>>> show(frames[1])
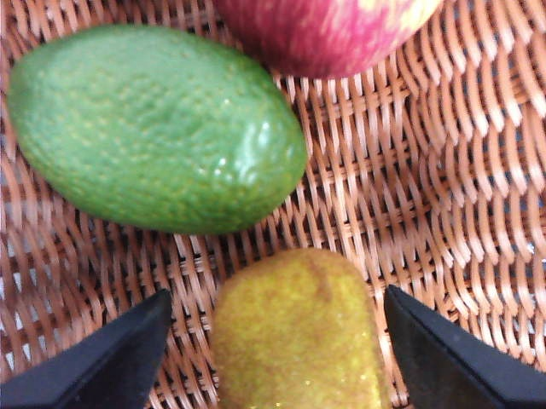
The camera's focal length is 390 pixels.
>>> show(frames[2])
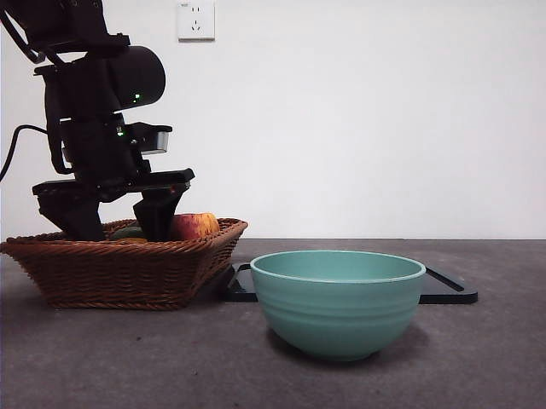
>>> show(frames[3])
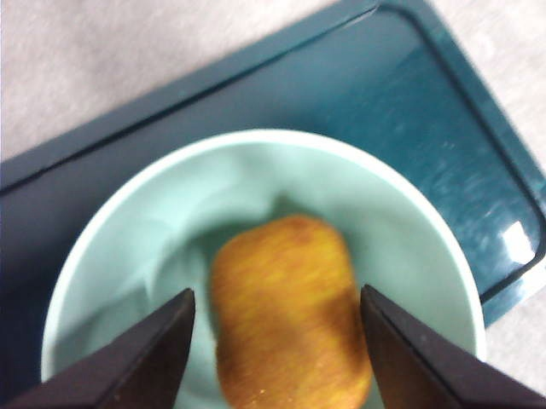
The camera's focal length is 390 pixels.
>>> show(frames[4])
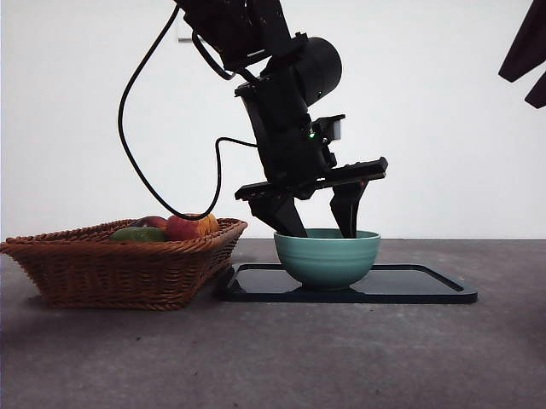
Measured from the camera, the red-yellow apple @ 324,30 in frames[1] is 0.10 metres away.
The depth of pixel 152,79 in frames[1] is 0.09 metres.
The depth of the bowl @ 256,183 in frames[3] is 0.15 metres.
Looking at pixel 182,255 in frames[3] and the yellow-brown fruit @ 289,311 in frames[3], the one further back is pixel 182,255 in frames[3].
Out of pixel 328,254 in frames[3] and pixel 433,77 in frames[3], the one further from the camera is pixel 433,77 in frames[3].
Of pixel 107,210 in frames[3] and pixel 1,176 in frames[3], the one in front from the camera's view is pixel 107,210 in frames[3].
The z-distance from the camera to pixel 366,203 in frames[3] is 0.14 metres.
